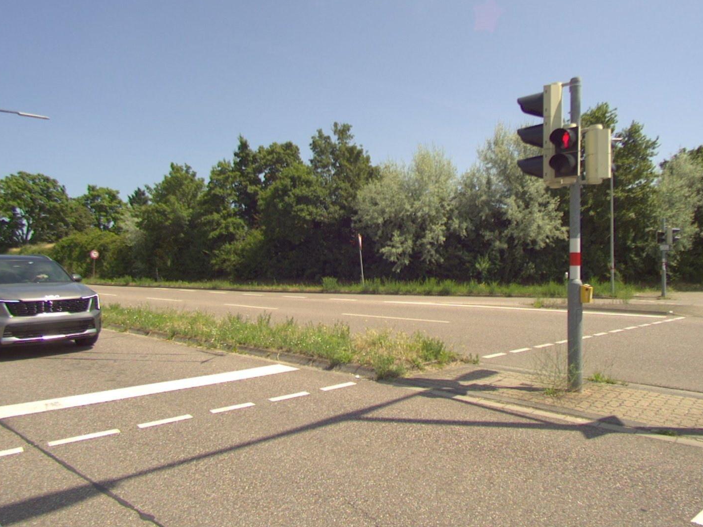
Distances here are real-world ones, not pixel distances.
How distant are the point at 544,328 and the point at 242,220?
2822 cm

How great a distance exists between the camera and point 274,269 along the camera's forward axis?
32.7 m

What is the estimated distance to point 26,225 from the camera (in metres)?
66.8

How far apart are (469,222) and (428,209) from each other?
2.31 metres

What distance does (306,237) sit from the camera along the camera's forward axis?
3013cm

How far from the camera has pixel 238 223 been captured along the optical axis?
35040mm

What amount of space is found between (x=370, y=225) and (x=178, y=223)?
1561 cm

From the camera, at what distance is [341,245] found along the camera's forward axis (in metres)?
30.4

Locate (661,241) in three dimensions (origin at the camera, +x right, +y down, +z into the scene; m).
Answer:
(16.08, -1.10, 25.41)

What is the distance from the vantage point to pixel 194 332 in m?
9.65

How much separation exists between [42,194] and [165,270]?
138 feet

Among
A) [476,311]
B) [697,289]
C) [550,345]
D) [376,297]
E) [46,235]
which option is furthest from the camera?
[46,235]

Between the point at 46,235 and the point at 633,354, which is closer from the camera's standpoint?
the point at 633,354

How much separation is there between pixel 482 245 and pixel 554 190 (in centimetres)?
518

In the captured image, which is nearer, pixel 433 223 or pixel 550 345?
pixel 550 345

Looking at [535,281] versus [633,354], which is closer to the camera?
[633,354]

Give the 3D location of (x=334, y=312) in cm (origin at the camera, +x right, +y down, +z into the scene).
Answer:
(-50, 144, 1478)

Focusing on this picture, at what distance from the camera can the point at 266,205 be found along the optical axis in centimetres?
3022

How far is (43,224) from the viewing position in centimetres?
6894

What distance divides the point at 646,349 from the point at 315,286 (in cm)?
2337

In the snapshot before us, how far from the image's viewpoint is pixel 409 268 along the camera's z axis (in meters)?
28.4

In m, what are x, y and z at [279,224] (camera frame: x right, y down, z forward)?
(-4.36, -2.30, 29.83)

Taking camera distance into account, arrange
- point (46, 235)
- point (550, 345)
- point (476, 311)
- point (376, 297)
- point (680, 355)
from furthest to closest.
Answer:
point (46, 235) → point (376, 297) → point (476, 311) → point (550, 345) → point (680, 355)
